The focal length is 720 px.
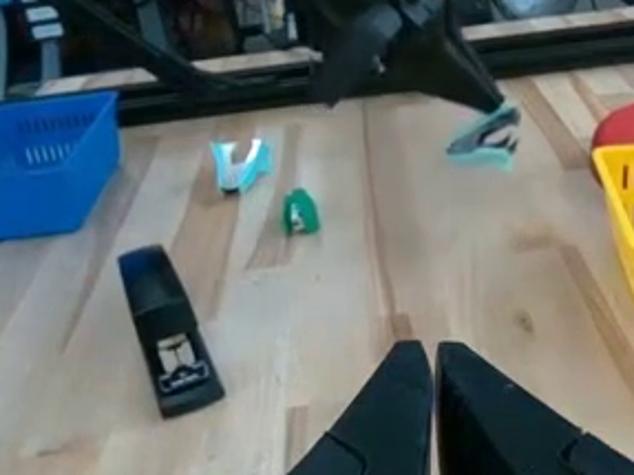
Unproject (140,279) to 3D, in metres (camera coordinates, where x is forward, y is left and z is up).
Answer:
(0.386, 0.092, -0.022)

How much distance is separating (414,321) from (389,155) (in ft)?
0.708

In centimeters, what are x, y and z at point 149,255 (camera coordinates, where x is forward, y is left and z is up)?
(41.9, 9.5, -1.0)

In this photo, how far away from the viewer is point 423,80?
45.0 cm

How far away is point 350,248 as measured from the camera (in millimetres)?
469

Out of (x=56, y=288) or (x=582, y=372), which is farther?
(x=56, y=288)

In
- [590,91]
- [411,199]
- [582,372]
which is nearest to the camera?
[582,372]

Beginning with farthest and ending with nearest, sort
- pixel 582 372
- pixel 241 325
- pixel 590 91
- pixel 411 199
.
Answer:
1. pixel 590 91
2. pixel 411 199
3. pixel 241 325
4. pixel 582 372

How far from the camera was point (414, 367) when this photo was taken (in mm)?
93

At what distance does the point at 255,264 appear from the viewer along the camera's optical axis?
471 millimetres

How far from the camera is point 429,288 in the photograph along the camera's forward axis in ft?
1.369

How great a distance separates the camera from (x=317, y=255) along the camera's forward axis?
467 millimetres

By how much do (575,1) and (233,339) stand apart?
3.577m

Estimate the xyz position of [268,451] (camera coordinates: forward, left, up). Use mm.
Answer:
(329, 22, -98)

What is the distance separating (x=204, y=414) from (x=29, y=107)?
39.3 cm

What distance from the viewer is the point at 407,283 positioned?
42.5cm

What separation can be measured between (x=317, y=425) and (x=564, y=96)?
1.408 ft

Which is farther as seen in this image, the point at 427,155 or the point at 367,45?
the point at 427,155

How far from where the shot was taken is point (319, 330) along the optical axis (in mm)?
401

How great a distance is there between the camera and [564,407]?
32.2 cm

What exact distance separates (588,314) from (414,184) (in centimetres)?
19.1

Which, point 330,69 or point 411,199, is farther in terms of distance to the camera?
point 411,199

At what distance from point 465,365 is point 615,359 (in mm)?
284
